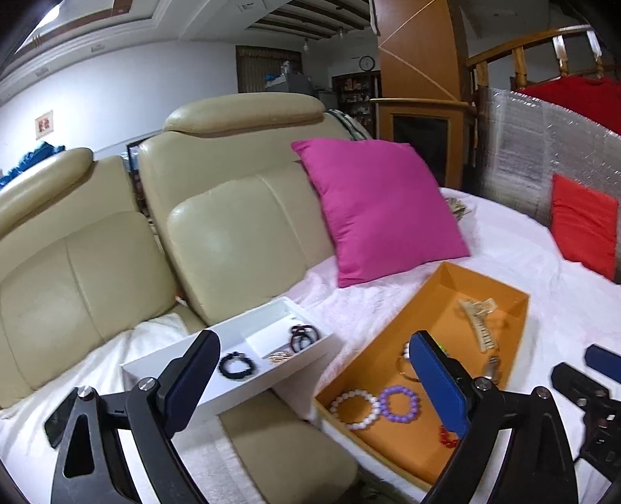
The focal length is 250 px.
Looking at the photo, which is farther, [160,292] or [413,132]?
[413,132]

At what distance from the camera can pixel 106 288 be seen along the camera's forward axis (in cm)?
40.3

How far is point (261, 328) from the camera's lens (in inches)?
16.61

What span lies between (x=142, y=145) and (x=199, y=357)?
663mm

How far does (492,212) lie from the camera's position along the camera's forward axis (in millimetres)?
647

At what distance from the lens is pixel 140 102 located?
238.6 centimetres

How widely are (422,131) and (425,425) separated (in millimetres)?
1069

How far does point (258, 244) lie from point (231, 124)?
0.340 meters

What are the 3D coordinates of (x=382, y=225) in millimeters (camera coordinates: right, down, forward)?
(146, -54, 484)

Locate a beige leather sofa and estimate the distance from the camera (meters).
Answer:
[217,231], 0.479 meters

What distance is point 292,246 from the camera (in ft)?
1.725

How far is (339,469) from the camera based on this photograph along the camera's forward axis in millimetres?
230

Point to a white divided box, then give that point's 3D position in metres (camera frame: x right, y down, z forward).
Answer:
(275, 375), at (-0.049, 0.173, 0.313)

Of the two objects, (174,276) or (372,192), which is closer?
(372,192)

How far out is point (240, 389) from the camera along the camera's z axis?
10.95 inches

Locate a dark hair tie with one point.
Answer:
[303, 336]

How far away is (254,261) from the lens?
49.3 centimetres

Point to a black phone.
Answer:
(59, 416)

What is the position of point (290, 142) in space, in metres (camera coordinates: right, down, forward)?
(-0.059, -0.324, 0.671)

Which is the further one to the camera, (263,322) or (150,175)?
(150,175)

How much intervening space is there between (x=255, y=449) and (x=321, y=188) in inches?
19.78
